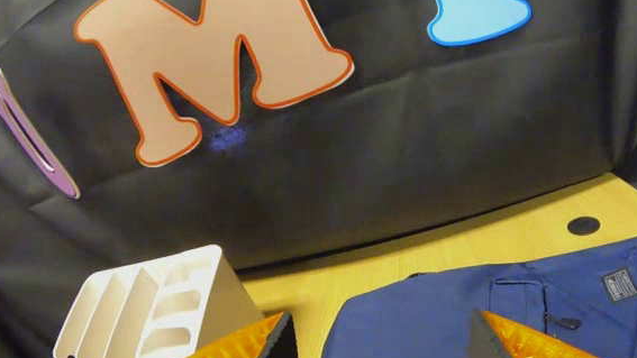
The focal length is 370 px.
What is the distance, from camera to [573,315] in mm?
253

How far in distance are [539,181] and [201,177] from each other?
0.568 meters

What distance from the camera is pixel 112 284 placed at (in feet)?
1.953

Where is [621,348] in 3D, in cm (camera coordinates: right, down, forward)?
(24.9, 17.4, 19.3)

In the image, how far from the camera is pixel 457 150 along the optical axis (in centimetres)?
50.6

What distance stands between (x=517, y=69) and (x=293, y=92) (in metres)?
0.327

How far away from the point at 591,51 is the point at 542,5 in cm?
12.0

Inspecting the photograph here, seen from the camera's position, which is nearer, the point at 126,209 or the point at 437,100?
the point at 437,100

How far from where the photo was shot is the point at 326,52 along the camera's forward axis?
0.473m

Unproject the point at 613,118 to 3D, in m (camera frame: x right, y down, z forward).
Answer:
(0.500, -0.117, 0.455)

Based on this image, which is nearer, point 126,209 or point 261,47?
point 261,47

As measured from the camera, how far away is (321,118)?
1.693ft

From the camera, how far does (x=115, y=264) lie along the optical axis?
64.4 centimetres

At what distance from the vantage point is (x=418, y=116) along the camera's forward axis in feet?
1.614

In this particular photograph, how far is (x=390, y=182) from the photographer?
1.812ft

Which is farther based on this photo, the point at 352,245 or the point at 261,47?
the point at 352,245

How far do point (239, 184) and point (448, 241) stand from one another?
36.6 cm

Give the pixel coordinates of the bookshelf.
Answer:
(145, 311)
